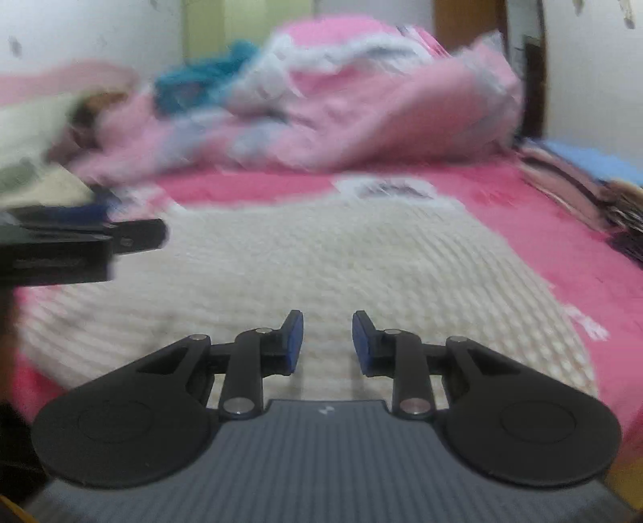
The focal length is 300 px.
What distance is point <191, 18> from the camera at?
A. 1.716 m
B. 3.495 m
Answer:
A.
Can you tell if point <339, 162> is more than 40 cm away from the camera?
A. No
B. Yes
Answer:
B.
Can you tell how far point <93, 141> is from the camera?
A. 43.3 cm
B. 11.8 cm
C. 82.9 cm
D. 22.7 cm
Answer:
C.
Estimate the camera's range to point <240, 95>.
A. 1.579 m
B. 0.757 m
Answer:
B.
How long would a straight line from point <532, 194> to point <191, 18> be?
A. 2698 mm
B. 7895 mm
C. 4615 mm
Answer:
A.
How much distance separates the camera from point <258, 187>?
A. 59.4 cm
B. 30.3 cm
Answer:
A.
